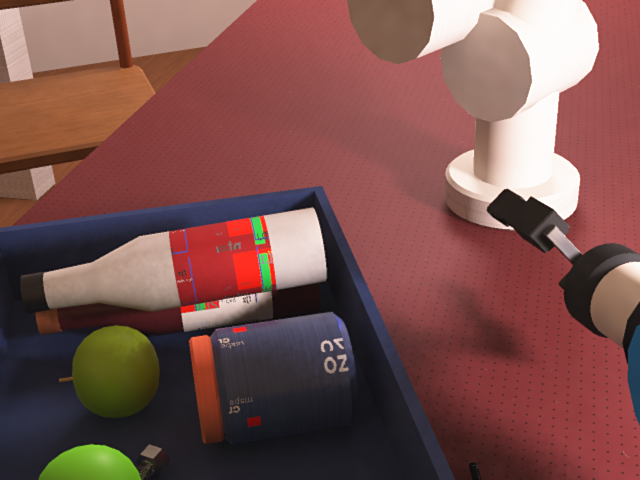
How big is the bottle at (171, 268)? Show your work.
Real size ≈ 23.1 cm
Edge pixels: (21, 295), (322, 243)
Size in pixels = √((322 - 21)² + (295 - 243)²) = 305 px
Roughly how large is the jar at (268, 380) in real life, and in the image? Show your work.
Real size ≈ 10.9 cm
Edge pixels: (196, 391), (355, 367)
Size in pixels = √((355 - 196)² + (391 - 367)²) = 161 px
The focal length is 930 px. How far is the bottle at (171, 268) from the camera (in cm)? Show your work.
Depth = focal length · real size / size in pixels = 930 · 23.1 / 305 = 70.4 cm
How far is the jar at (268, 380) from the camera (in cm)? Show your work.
Depth = focal length · real size / size in pixels = 930 · 10.9 / 161 = 63.0 cm
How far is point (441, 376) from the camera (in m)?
0.73
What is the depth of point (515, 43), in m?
0.83
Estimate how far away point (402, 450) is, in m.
0.62
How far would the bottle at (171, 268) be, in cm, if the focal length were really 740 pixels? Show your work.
Depth = focal length · real size / size in pixels = 740 · 23.1 / 305 = 56.0 cm
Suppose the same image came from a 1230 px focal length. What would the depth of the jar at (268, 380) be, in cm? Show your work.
Depth = focal length · real size / size in pixels = 1230 · 10.9 / 161 = 83.3 cm
